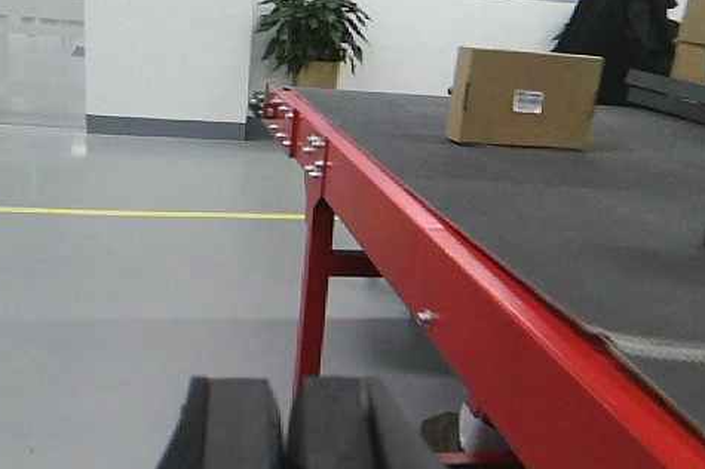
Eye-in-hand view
What does the large cardboard carton at 517,98 measure across?
[A] 19.6 centimetres [B] 12.6 centimetres [C] 30.5 centimetres [D] 8.1 centimetres
B
The large cardboard carton at 517,98 length?
[A] 11.5 centimetres [B] 19.5 centimetres [C] 6.7 centimetres
B
